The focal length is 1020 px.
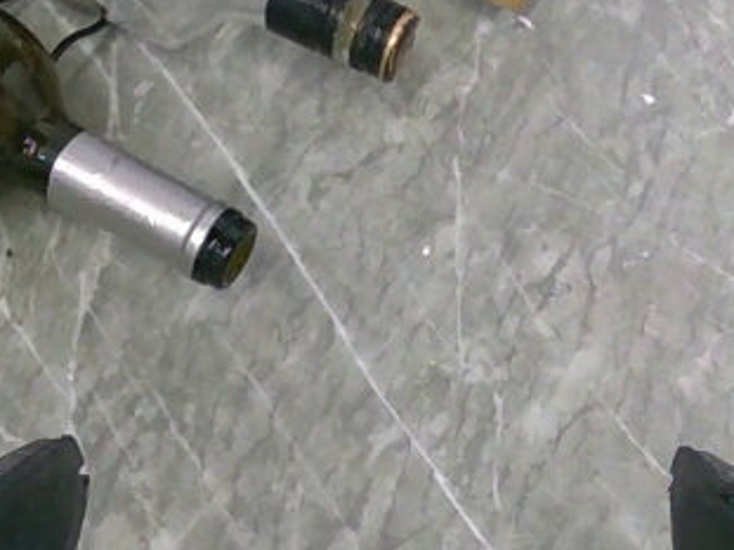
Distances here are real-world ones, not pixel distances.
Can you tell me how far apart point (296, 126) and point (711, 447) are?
0.218 metres

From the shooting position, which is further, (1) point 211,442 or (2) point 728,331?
(2) point 728,331

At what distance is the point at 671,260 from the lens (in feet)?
1.434

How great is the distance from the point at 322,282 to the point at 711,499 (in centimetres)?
29.4

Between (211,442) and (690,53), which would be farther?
(690,53)

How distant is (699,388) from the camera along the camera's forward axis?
0.415 m

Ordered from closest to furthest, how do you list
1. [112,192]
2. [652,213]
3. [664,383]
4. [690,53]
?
[112,192] → [664,383] → [652,213] → [690,53]

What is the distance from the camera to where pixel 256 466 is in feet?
1.245

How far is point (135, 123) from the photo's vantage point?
43.1cm

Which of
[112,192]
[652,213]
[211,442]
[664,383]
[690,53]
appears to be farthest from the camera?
[690,53]

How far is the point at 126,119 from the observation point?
0.431 m

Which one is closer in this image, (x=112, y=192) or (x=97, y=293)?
(x=112, y=192)

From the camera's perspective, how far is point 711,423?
16.10 inches

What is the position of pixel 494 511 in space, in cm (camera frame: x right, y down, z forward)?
(4.9, 9.0, 38.3)

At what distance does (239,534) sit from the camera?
14.51 inches

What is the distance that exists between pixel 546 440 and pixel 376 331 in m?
0.080

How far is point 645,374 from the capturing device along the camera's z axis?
16.29 inches

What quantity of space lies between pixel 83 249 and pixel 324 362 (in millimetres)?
104

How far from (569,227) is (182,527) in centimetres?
20.3

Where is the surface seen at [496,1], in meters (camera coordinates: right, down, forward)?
(0.056, -0.117, 0.444)

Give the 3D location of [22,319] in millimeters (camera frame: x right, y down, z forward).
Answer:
(-130, 18, 391)

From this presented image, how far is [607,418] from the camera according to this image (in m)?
0.404

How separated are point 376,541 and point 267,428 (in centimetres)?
5.9
